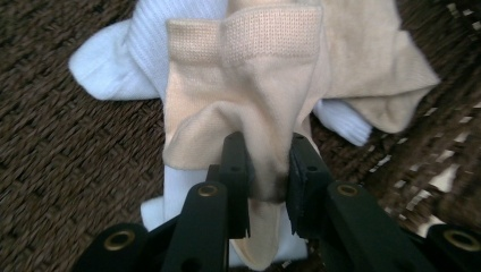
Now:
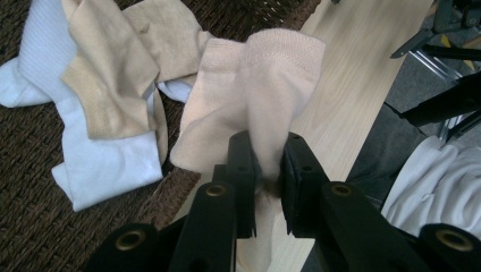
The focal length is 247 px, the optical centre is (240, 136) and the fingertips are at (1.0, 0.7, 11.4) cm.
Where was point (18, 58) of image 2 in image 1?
[129, 24]
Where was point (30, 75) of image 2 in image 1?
[140, 55]
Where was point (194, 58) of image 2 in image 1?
[385, 73]
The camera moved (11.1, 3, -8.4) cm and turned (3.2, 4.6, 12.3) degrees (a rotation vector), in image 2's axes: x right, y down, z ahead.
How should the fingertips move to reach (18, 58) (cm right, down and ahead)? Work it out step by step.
Match in image 1: (129, 24)
Lens distortion: small
Without the rotation = (129, 24) rotated by (-3.2, -4.6, -12.3) degrees = (86, 64)
Disparity in x = 86 − 18 = 68 px
Pixels from centre = 86 − 240 = -154 px
Depth = (focal length × move right − pixels from centre × move ahead) / disparity = (247 × 11.1 − (-154) × (-8.4)) / 68 = (2741.7 − 1293.6) / 68 = 1448.1 / 68 = 21.3 cm
Right of the camera ≈ -19.3 cm
Down from the camera ≈ -6.8 cm
Offset = (right, down, depth) − fingertips = (-19.3, -6.8, 21.3) − (1.0, 0.7, 11.4) = (-20.3, -7.5, 9.9) cm
Is that point where the fingertips would close? no
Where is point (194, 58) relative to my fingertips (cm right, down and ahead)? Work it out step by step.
Match in image 1: (385, 73)
Lens distortion: small
Without the rotation = (385, 73) rotated by (-3.2, -4.6, -12.3) degrees = (344, 64)
Disparity in x = 344 − 194 = 150 px
Pixels from centre = 344 − 240 = 104 px
Depth = (focal length × move right − pixels from centre × move ahead) / disparity = (247 × 11.1 − 104 × (-8.4)) / 150 = (2741.7 − (-873.6)) / 150 = 3615.3 / 150 = 24.1 cm
Right of the camera = (x − centre x) × depth / focal length = (194 − 240) × 24.1 / 247 = -4.5 cm
Down from the camera = (y − centre y) × depth / focal length = (58 − 136) × 24.1 / 247 = -7.6 cm
Offset = (right, down, depth) − fingertips = (-4.5, -7.6, 24.1) − (1.0, 0.7, 11.4) = (-5.5, -8.3, 12.7) cm
Is that point where the fingertips would close? no
